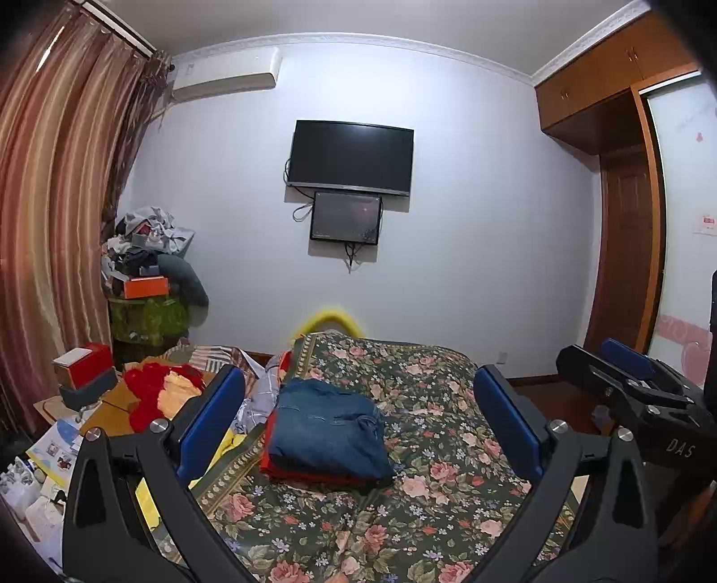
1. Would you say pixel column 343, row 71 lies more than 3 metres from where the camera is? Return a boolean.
False
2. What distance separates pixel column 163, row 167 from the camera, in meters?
Approx. 1.49 metres
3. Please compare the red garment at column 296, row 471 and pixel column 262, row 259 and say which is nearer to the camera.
The red garment at column 296, row 471
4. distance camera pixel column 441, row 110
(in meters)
Approx. 1.53 metres
